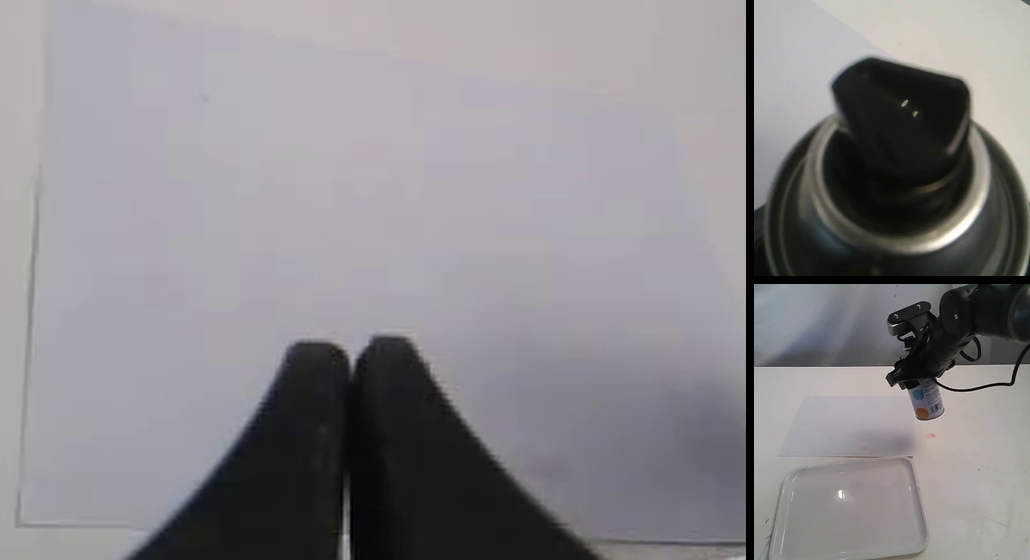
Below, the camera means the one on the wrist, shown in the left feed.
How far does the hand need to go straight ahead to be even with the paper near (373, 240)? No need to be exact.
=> Close to 0.33 meters.
